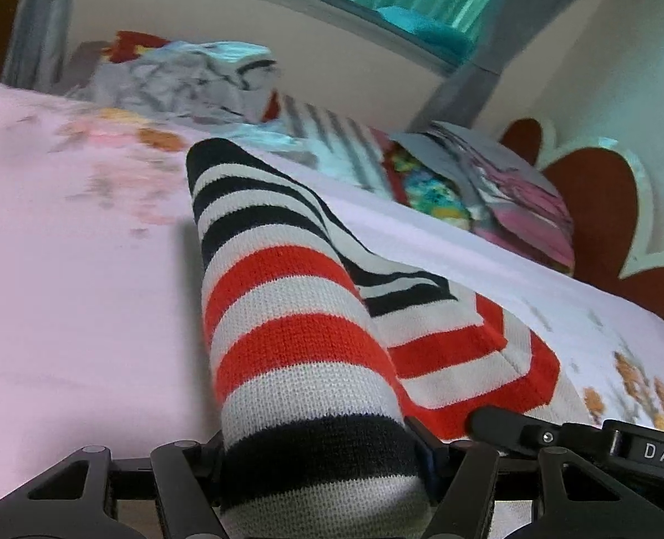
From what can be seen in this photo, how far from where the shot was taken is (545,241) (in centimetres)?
116.7

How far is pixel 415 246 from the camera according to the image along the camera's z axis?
53.8 centimetres

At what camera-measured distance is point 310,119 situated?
5.122 feet

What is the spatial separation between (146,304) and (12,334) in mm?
103

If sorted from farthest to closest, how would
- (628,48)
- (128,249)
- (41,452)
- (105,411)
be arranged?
(628,48)
(128,249)
(105,411)
(41,452)

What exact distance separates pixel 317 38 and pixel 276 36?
0.545 feet

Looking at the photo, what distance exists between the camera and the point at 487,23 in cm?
153.2

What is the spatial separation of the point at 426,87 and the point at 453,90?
12.7 centimetres

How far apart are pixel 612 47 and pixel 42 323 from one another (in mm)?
2298

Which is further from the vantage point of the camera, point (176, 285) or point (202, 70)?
point (202, 70)

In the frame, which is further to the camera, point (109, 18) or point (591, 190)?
point (591, 190)

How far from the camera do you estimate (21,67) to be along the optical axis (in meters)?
1.02

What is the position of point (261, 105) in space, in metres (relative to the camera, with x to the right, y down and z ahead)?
(-0.219, -0.526, 1.224)

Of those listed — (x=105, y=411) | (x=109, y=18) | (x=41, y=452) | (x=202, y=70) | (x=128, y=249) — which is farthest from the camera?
(x=109, y=18)

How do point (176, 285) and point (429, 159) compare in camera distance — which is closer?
point (176, 285)

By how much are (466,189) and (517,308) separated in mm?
715

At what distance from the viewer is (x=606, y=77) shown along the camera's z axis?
4.876 feet

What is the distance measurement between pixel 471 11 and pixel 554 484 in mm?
2163

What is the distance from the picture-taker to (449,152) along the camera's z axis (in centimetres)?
135.6

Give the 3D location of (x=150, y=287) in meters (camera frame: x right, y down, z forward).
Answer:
(-0.137, 0.011, 0.290)

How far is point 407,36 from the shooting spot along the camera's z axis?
1.62 meters

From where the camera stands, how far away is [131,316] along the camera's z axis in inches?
10.39

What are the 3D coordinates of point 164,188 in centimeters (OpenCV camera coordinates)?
(-16.3, -8.4, 37.7)
